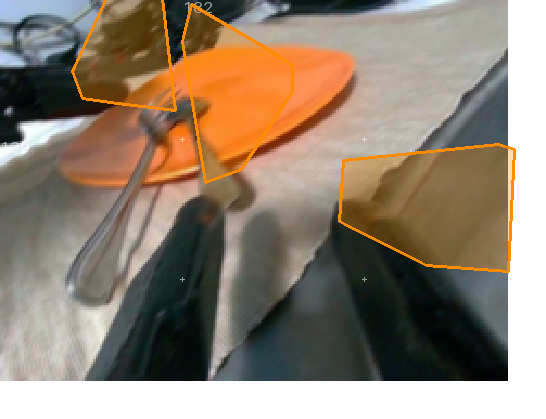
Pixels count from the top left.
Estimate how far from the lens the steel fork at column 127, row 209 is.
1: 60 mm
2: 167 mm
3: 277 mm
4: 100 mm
2
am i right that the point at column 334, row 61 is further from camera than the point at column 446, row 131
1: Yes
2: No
1
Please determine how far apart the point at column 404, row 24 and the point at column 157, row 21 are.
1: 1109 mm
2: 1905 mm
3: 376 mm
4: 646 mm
3
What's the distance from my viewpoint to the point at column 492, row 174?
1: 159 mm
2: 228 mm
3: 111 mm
2
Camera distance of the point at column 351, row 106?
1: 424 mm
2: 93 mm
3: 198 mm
3
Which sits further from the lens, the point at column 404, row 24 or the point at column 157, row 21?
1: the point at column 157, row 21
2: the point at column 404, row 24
1
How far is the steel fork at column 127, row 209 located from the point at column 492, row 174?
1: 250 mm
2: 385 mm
1
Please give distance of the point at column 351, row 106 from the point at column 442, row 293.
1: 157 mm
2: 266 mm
1
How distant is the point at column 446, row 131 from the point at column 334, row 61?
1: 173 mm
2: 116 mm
2
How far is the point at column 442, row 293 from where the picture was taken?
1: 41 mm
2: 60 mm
2
